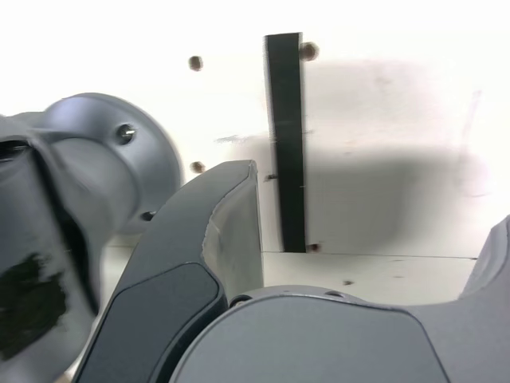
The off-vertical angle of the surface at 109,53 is 90°.
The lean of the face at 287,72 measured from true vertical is 90°.
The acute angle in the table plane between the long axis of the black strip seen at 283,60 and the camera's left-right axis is 84°.
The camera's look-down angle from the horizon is 59°.
